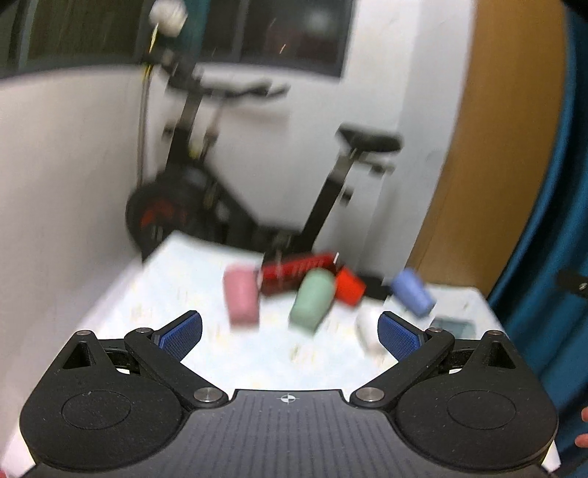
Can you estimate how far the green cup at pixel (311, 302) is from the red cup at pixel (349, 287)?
Roughly 4.1 in
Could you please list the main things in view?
Exercise bike, white table, colourful small objects, blue curtain, wooden panel, black gripper
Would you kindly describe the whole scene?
A black gripper with two jaws reaches towards a white surface that holds several small colourful objects, including pink, green, red, blue and white ones. Behind it, an exercise bike stands against a pale wall beneath dark windows. A tan wooden panel and a blue curtain are on the right, where part of a person's hand shows at the edge.
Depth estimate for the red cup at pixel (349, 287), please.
Roughly 21.8 in
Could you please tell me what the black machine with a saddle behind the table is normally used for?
Indoor cycling exercise
